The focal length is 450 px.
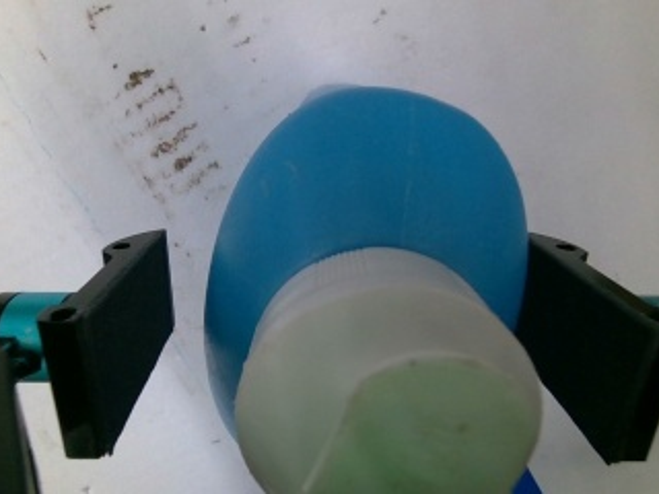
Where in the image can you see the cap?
(390, 402)

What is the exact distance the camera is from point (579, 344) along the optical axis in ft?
0.277

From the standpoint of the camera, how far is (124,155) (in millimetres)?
219

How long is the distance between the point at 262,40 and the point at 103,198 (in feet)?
0.376

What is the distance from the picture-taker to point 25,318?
0.074 m

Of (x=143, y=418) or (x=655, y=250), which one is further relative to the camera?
(x=143, y=418)

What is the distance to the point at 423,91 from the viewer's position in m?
0.216

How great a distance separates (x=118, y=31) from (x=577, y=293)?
0.710 ft

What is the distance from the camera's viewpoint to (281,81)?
212 mm

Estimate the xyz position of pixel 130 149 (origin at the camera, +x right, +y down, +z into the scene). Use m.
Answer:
(-0.101, -0.050, 0.218)

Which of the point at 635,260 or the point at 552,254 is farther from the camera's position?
the point at 635,260

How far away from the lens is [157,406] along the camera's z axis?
0.266 metres

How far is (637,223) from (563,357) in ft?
0.627

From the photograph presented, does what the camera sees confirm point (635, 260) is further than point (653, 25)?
Yes

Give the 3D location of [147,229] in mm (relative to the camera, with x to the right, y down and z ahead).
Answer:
(-98, -9, 231)

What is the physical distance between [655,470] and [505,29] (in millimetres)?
274

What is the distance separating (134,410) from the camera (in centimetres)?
26.6

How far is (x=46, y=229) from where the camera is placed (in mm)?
230

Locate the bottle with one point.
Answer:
[375,206]
